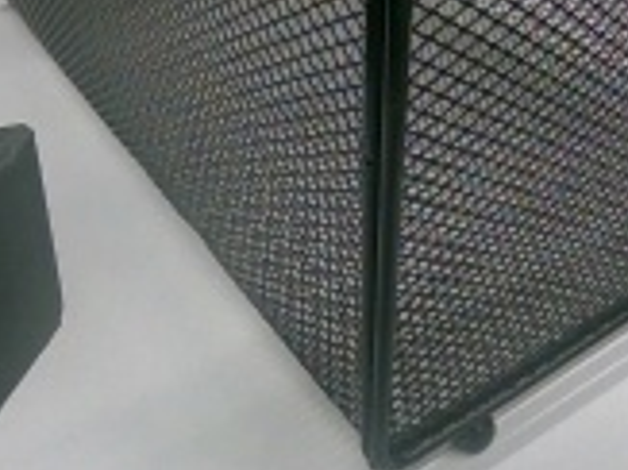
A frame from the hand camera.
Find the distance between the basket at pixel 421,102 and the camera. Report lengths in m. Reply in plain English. The distance from the camera to the basket at pixel 421,102 is 0.125 metres.
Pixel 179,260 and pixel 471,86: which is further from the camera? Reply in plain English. Given pixel 179,260 and pixel 471,86, the farther one from the lens is pixel 179,260.
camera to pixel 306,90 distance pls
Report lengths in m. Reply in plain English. Judging by eye, pixel 306,90 is 0.146 metres from the camera.
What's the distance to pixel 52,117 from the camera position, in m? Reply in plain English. The range from the camera to pixel 52,117 is 0.309 metres.
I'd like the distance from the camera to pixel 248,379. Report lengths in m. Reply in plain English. The camera sees pixel 248,379 at a depth of 0.214 metres.
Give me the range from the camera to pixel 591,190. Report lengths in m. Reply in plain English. From where the picture was taken, pixel 591,190 is about 0.169 metres away.
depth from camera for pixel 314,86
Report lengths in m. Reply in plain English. Relative to the camera, pixel 314,86 sits at a depth of 0.144 metres.
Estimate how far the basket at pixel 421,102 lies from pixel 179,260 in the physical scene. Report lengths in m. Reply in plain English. A straight line from pixel 179,260 to the basket at pixel 421,102 would be 0.138 metres long.
